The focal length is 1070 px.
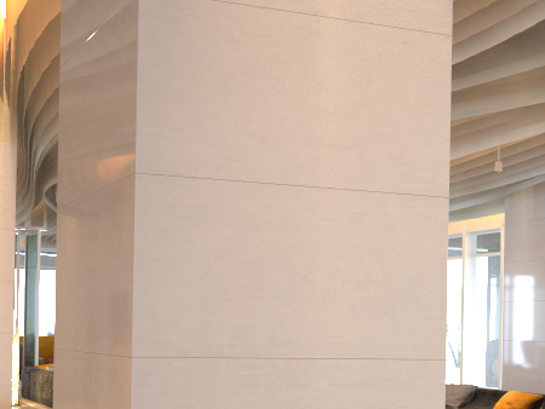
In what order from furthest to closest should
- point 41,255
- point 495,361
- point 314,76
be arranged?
point 41,255
point 495,361
point 314,76

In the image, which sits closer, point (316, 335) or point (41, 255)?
point (316, 335)

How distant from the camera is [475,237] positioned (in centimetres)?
2276

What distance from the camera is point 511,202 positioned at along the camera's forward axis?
1719cm

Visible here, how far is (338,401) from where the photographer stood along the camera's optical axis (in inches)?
153

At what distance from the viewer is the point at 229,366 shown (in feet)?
12.3

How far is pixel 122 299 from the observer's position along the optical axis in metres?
3.73

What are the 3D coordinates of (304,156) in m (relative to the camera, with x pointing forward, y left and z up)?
(3.94, -0.12, 0.17)

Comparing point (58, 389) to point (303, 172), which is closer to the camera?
point (303, 172)

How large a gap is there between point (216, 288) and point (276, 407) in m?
0.48

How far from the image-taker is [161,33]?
3.77 metres

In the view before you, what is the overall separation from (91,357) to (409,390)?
4.03 feet

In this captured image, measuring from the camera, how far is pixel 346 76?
13.2 feet

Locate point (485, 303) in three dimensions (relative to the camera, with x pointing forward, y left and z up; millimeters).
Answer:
(22222, -4419, -2051)

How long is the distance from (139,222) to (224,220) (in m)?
0.31

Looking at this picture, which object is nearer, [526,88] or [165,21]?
[165,21]

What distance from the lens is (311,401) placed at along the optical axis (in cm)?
385

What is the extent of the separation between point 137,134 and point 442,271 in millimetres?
1288

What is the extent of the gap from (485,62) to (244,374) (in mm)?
6104

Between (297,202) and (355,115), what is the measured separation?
0.41 metres

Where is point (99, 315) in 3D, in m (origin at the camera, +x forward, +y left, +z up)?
(4.02, 0.65, -0.42)

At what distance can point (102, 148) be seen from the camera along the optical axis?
4.10 metres

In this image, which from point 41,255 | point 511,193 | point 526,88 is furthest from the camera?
point 41,255
